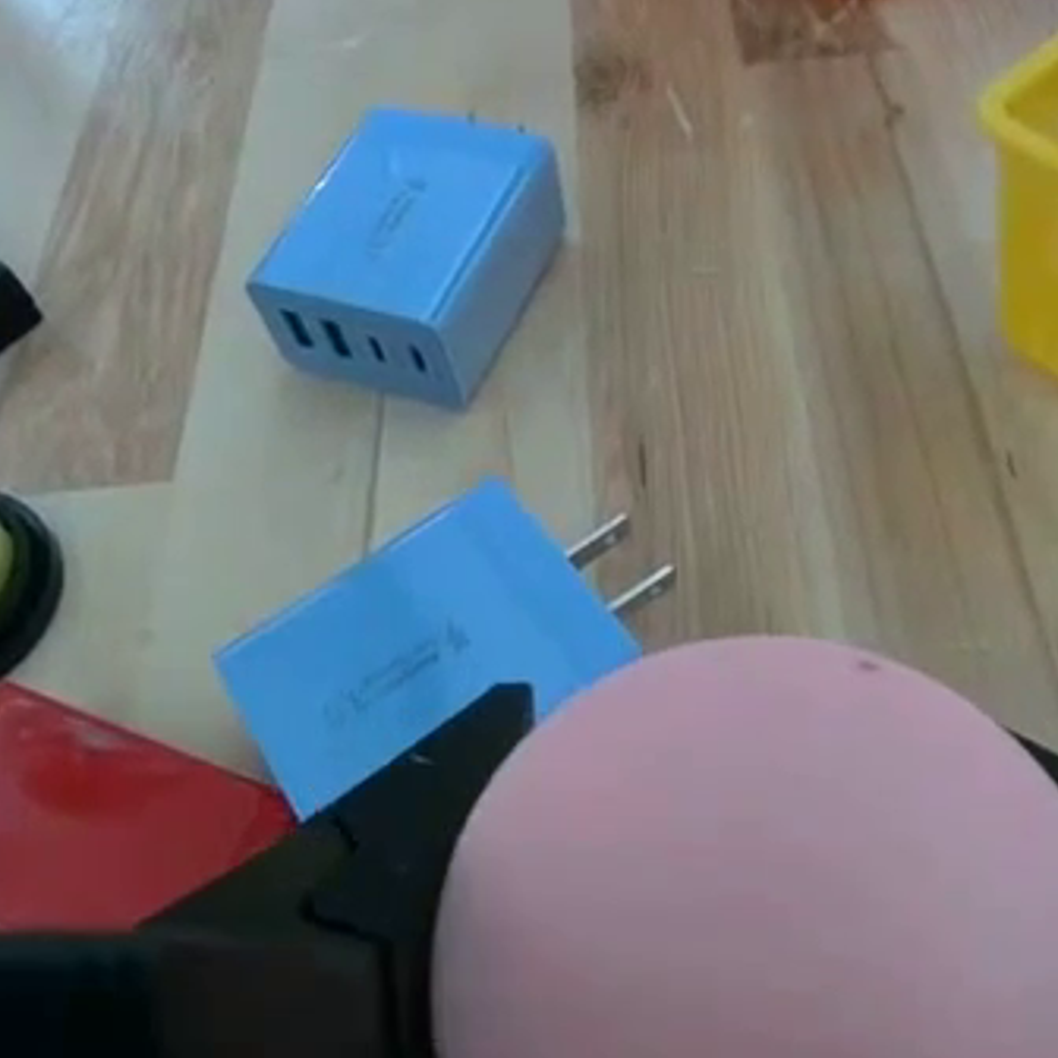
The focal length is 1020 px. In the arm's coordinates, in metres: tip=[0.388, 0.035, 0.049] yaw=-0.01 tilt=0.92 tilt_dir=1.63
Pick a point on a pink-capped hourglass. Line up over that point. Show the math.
Pink-capped hourglass: at (785, 851)
Spot straight below the gripper: (721, 879)
Error right in the image ≈ 0.003 m
Error up in the image ≈ -0.024 m, ignoring height (the point only appears above the landing spot because of the viewpoint)
Image right, in the arm's axes = (cos(yaw), sin(yaw)) = (cos(-0.01), sin(-0.01)) = (1.000, -0.010)
Image up, in the arm's axes = (-sin(yaw), cos(yaw)) = (0.010, 1.000)
Move = error right × image right + error up × image up = 0.003 × (1.000, -0.010) + (-0.024) × (0.010, 1.000) = (0.003, -0.024) m
Target = tip + move = (0.388, 0.035) + (0.003, -0.024) = (0.391, 0.011) m
Distance to move = √(0.003² + (-0.024)²) = 0.024 m
Lined up to begin with (within 0.02 m)? 0.024 ≥ 0.02, so no
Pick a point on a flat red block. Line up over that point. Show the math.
Flat red block: at (77, 807)
Spot straight below the gripper: (721, 879)
Error right in the image ≈ -0.100 m
Error up in the image ≈ 0.008 m
Image right, in the arm's axes = (cos(yaw), sin(yaw)) = (cos(-0.01), sin(-0.01)) = (1.000, -0.010)
Image up, in the arm's axes = (-sin(yaw), cos(yaw)) = (0.010, 1.000)
Move = error right × image right + error up × image up = -0.100 × (1.000, -0.010) + 0.008 × (0.010, 1.000) = (-0.100, 0.009) m
Target = tip + move = (0.388, 0.035) + (-0.100, 0.009) = (0.288, 0.044) m
Distance to move = √((-0.100)² + 0.009²) = 0.100 m
Lined up to begin with (within 0.02 m)? 0.100 ≥ 0.02, so no
